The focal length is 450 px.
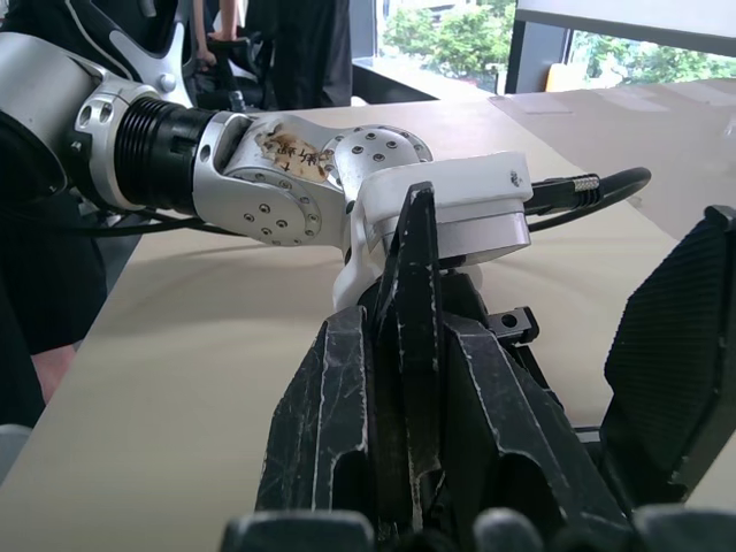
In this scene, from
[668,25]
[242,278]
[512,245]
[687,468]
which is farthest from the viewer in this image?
[668,25]

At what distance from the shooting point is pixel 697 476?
8.6cm

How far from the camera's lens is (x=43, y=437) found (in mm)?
185

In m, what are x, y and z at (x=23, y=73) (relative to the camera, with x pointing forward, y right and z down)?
(0.202, -0.156, -0.089)

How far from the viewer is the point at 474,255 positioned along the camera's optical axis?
11.9 centimetres

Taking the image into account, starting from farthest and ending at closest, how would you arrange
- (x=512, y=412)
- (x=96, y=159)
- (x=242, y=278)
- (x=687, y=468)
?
(x=242, y=278) > (x=96, y=159) > (x=687, y=468) > (x=512, y=412)

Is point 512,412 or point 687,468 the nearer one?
point 512,412

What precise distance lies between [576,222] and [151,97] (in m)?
0.278

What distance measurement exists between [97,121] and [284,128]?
0.086m

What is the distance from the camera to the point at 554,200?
0.130m

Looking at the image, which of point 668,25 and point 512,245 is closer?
point 512,245

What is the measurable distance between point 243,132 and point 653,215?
28.9 cm

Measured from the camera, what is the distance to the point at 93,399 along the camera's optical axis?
0.201 meters

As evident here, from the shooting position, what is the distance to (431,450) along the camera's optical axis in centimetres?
7.9

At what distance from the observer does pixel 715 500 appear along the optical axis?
15.1cm

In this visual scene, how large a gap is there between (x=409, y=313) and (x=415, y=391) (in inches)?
0.52

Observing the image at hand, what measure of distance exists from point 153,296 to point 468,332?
238 millimetres

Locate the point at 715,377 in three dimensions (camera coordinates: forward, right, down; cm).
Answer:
(7.4, 5.8, 1.8)

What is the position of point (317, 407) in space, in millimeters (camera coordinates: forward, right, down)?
(63, -7, 19)

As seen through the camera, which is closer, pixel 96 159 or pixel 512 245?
pixel 512 245

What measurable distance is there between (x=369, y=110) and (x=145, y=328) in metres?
0.433

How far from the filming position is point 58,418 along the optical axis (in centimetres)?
19.3

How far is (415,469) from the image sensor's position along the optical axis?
0.080 meters
